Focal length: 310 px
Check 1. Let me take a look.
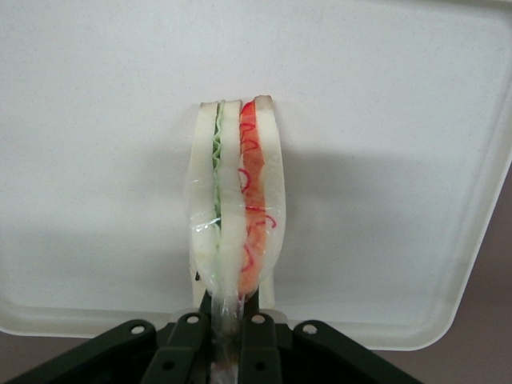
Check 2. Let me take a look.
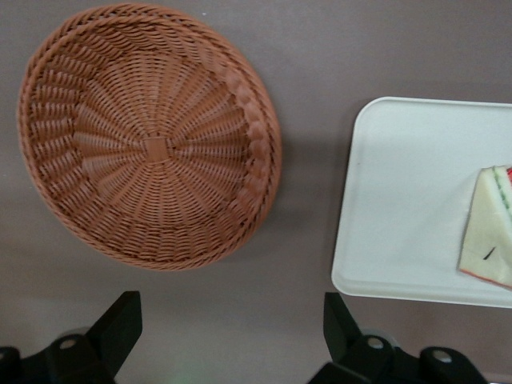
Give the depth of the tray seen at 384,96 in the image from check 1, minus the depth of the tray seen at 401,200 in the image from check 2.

-7.3 in

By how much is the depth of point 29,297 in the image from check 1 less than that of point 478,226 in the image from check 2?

6.0 in

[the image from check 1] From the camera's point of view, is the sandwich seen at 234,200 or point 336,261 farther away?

point 336,261

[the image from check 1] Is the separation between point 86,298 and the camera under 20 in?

yes

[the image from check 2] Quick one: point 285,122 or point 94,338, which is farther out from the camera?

point 285,122

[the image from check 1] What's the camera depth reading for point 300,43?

~7.6 in

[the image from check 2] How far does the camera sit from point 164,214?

~16.0 in

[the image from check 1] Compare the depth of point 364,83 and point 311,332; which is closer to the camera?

point 311,332

